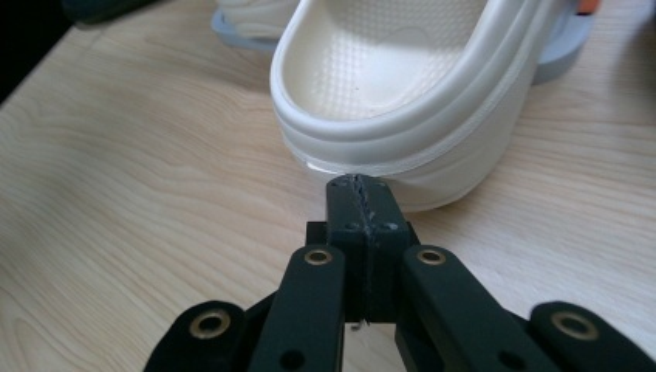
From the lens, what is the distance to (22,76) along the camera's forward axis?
0.383 m

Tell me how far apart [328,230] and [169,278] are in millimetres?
132

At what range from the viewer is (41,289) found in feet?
0.685

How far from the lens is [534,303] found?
11.5cm

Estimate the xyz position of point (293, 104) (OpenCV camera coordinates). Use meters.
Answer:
(-0.011, -0.027, 0.114)

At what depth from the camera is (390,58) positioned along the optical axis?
0.520 ft

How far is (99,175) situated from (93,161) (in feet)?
0.064

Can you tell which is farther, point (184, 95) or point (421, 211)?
point (184, 95)

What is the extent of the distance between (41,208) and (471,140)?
0.299 metres

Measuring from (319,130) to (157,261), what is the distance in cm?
13.6

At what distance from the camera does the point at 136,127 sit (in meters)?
0.251

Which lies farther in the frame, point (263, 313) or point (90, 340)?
point (90, 340)

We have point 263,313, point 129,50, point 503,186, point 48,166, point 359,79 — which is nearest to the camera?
point 263,313

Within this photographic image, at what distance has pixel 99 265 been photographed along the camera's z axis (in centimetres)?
19.9

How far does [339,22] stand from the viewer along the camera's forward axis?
0.159 m

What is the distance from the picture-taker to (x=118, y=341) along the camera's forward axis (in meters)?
0.170

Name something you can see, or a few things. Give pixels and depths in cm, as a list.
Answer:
- cream shoe (403, 117): 8.9 cm

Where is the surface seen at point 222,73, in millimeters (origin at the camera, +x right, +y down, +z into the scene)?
(-76, -81, 242)
